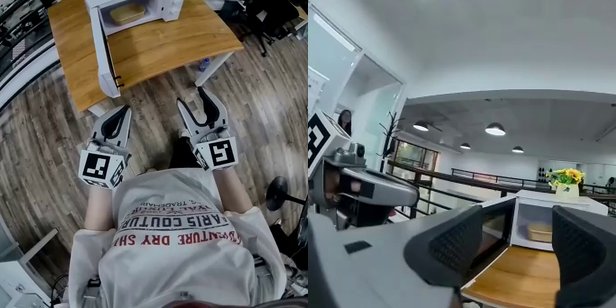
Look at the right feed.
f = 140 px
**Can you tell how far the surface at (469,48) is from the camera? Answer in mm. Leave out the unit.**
2127

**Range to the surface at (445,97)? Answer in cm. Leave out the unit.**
223.7

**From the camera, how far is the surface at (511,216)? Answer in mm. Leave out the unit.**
563

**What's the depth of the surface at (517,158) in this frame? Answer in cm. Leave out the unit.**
546.2

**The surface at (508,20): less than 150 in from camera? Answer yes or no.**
yes

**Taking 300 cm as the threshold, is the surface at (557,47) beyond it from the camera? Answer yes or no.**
no

